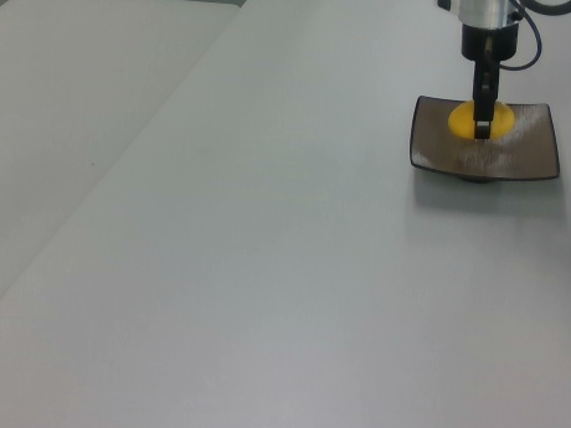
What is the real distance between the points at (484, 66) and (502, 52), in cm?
2.9
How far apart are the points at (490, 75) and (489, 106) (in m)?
0.044
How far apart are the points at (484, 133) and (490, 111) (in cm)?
5.4
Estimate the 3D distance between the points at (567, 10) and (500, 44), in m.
0.146
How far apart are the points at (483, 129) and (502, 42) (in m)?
0.136
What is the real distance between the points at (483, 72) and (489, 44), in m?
0.045
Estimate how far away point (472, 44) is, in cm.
106.1
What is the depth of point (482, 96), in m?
1.062
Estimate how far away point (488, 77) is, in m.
1.068
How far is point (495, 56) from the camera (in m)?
1.055
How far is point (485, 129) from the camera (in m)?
1.115
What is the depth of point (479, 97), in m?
1.064
